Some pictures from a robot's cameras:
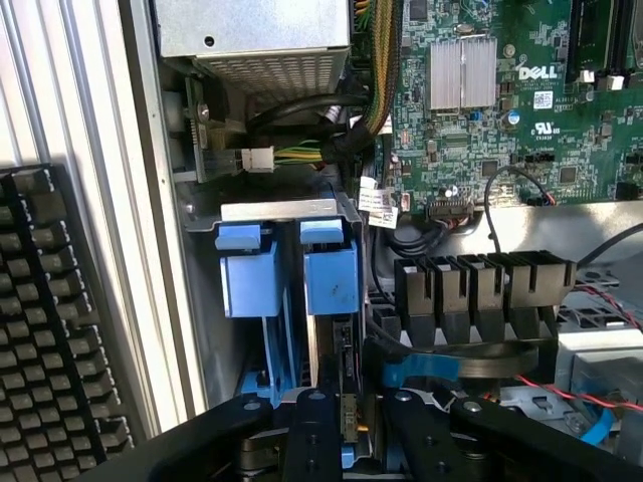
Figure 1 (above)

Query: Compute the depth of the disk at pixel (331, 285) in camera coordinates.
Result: About 0.161 metres
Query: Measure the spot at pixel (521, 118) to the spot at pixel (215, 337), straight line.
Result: About 0.252 metres
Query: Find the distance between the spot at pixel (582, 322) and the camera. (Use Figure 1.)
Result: About 0.243 metres
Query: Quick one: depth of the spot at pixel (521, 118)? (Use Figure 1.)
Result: About 0.279 metres
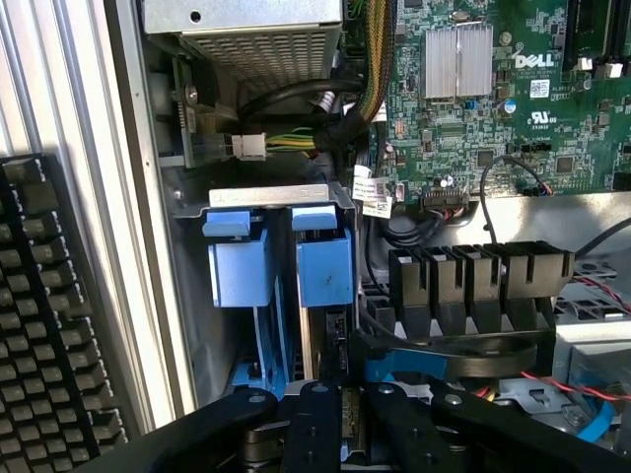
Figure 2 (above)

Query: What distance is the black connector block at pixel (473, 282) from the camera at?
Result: About 0.222 metres
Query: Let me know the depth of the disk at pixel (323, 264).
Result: About 0.151 metres
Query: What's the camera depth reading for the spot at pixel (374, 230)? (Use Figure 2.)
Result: About 0.292 metres
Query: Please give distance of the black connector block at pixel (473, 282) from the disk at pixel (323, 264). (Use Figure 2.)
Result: About 0.113 metres
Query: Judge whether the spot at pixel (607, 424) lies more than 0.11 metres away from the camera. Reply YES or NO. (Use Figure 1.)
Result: YES
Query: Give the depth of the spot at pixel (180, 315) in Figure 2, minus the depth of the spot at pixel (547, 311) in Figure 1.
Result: -0.089 metres
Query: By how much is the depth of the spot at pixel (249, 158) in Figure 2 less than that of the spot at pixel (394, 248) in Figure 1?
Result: 0.080 metres
